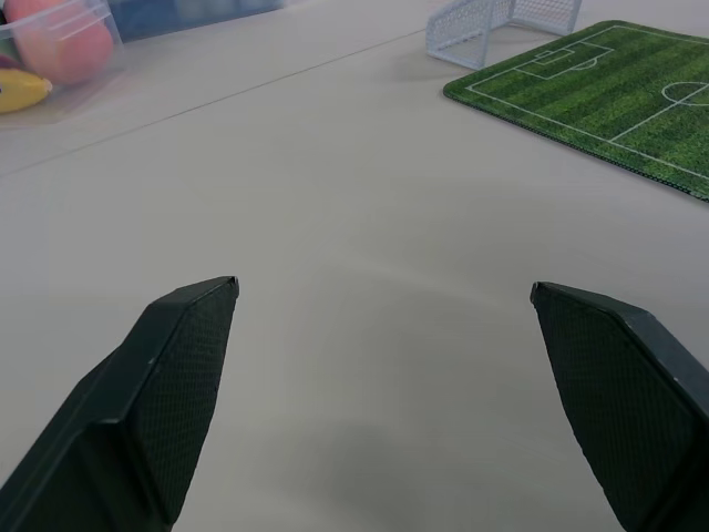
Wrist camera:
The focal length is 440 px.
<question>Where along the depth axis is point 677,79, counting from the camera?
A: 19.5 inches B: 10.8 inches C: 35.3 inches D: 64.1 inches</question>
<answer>B</answer>
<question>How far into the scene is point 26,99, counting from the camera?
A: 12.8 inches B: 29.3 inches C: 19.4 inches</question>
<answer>A</answer>
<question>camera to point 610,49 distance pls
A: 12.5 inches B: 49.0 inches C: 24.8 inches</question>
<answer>A</answer>
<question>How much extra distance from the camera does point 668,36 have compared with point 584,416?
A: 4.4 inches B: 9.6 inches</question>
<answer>B</answer>
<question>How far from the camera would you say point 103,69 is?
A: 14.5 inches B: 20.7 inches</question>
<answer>A</answer>
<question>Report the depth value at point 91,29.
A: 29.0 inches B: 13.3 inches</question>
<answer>B</answer>
